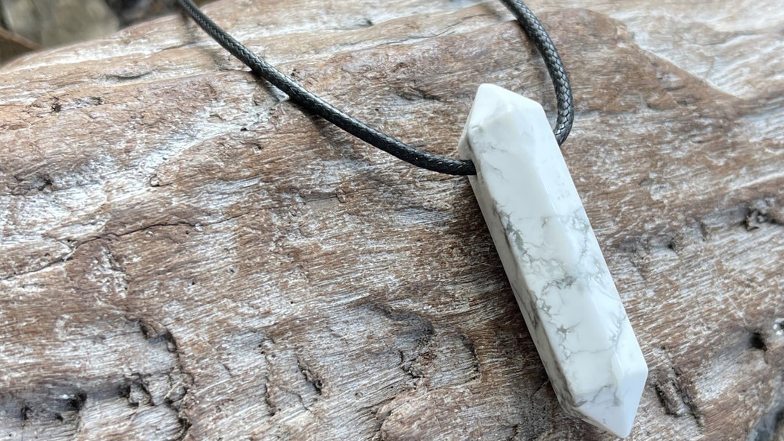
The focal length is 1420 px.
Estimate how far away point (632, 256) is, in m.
0.173
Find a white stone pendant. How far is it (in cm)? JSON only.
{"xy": [554, 259], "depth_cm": 16.0}
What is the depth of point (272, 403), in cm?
16.0
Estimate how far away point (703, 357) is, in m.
0.172
